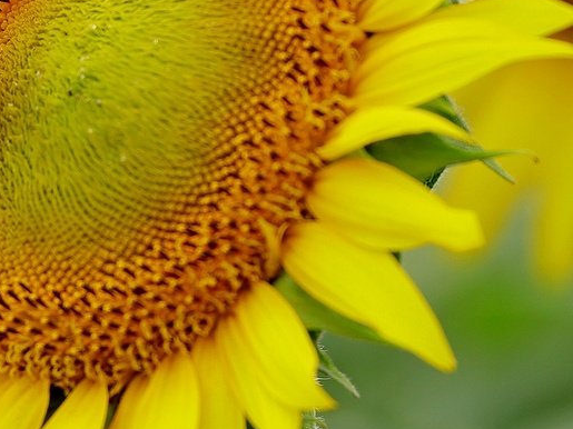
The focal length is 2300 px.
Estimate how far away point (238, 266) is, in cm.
43.5
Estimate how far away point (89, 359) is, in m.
0.447
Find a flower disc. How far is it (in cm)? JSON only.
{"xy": [137, 119], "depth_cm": 44.4}
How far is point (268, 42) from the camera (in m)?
0.448
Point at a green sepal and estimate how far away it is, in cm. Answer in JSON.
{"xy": [434, 156], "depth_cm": 41.8}
